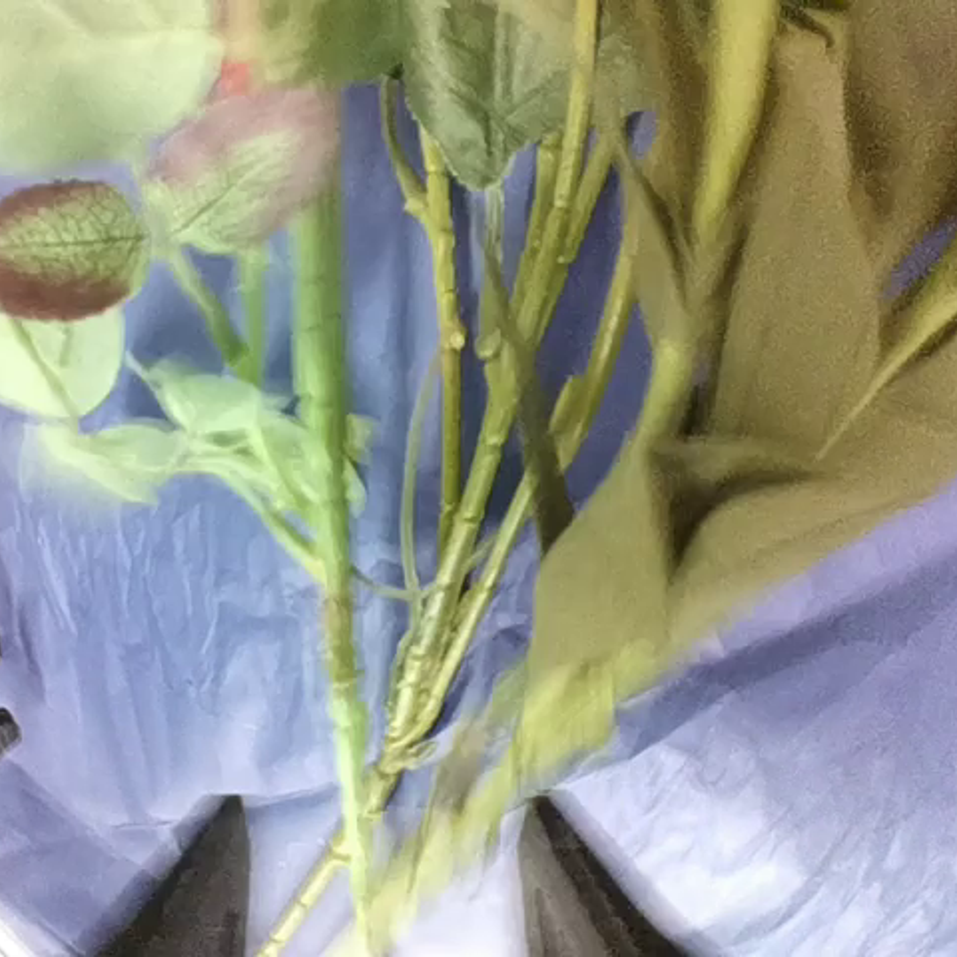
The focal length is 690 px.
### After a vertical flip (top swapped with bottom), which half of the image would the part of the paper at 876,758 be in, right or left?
Right

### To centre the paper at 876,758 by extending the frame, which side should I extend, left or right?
Right

